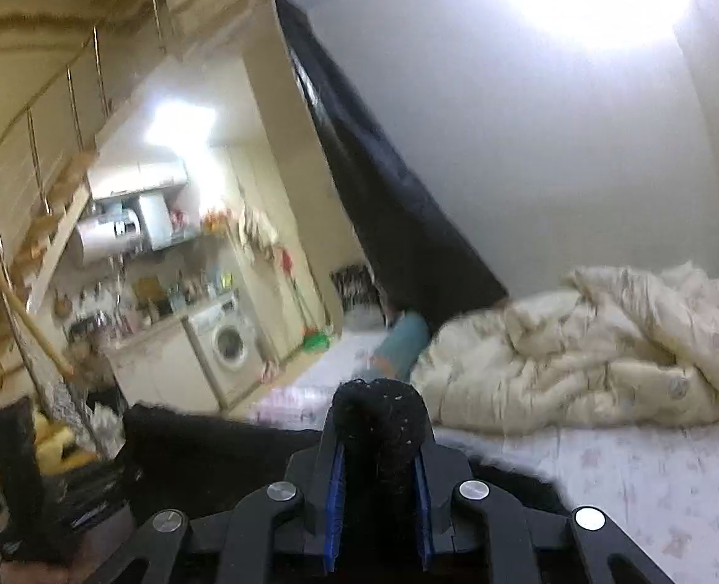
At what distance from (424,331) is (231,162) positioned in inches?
109.16

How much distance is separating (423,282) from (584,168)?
2.975 feet

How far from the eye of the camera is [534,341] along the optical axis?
1030 mm

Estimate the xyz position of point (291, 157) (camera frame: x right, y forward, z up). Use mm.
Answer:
(-356, 1861, 696)

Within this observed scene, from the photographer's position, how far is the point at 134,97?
185.8cm

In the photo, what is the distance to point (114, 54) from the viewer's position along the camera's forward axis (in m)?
1.772

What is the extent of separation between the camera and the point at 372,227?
4.826 ft

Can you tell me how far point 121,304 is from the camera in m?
2.688

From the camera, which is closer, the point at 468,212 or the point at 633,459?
the point at 633,459

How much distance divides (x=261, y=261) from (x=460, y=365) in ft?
9.062

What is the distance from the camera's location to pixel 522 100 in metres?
1.424

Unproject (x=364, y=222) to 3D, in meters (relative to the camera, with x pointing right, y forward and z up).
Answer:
(0.019, 1.474, 0.272)

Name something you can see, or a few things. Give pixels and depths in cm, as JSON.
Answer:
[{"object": "cream duvet", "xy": [610, 355], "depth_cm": 85.4}]

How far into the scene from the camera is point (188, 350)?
8.910 feet

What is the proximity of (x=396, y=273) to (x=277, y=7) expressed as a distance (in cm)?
127.6

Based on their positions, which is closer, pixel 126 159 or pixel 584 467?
pixel 584 467

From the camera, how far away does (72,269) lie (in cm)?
236.8

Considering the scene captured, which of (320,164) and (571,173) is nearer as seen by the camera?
(571,173)
